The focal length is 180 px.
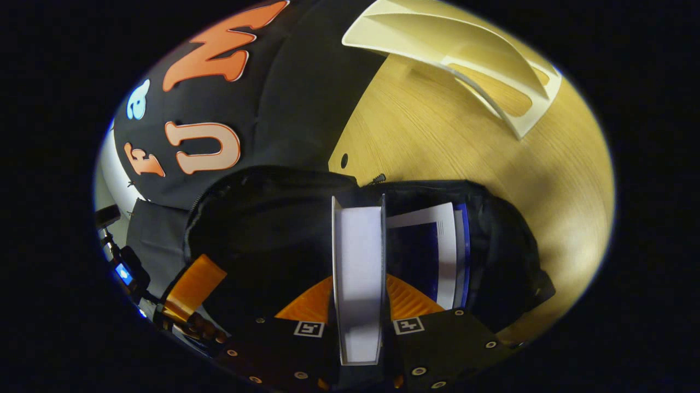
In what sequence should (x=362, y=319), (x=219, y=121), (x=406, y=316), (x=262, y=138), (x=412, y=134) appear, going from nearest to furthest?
(x=406, y=316) → (x=362, y=319) → (x=412, y=134) → (x=219, y=121) → (x=262, y=138)

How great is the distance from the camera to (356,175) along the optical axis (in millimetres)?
496

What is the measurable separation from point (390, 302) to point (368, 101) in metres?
0.53

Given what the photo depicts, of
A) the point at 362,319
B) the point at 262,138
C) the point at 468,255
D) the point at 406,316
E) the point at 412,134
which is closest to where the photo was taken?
the point at 406,316

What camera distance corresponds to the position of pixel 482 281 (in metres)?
0.13

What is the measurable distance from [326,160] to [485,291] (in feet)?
2.47

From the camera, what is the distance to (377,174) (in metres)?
0.40

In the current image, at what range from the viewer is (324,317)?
77 millimetres

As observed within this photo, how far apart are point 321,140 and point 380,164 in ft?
1.15

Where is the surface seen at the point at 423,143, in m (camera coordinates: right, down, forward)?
(0.121, -0.110, 0.263)

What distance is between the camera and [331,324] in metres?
0.07

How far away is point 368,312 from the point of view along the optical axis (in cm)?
9.9

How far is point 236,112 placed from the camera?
15.48 inches

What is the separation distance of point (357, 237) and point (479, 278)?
148 millimetres

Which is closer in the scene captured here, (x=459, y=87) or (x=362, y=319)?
(x=362, y=319)

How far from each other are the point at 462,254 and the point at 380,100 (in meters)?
0.43

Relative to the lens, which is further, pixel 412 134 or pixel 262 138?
pixel 262 138

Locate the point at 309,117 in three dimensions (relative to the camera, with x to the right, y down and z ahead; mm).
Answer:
(-136, -313, 507)

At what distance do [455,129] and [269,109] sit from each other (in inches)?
19.86

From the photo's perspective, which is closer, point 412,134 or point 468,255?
point 468,255

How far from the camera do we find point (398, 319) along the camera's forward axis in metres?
0.07

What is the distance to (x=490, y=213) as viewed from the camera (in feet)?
0.45

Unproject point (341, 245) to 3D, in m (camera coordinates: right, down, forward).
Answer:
(-0.006, 0.035, 0.118)
